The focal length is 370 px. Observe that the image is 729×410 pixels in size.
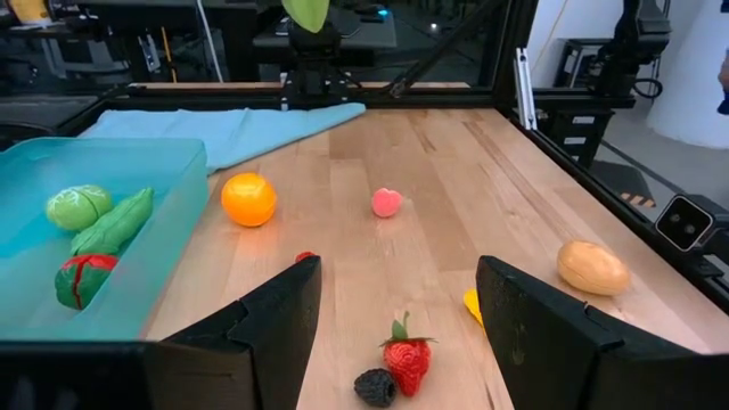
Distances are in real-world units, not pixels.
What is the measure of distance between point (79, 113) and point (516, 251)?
67.8 cm

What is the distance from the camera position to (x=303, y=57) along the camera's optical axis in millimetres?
650

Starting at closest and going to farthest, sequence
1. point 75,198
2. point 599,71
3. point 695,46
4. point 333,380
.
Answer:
1. point 333,380
2. point 75,198
3. point 599,71
4. point 695,46

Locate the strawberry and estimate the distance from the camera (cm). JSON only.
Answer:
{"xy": [409, 355], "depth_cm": 24.2}

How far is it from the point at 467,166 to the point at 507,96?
11.01 inches

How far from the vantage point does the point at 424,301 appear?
314 mm

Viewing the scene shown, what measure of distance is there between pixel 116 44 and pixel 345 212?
258.6 cm

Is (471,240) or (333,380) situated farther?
(471,240)

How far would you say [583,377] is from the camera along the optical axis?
0.061 meters

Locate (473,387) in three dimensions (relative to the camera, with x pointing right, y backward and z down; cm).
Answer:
(7.2, -25.1, 12.2)

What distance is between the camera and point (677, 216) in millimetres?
367

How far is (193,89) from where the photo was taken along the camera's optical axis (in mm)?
717

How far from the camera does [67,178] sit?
40.7 centimetres

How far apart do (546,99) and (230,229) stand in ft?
2.142

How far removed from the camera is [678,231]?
14.37 inches

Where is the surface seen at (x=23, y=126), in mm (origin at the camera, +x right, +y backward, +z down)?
(-472, -500, -112)

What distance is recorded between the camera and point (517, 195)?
46.3cm

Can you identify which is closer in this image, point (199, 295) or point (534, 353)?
point (534, 353)
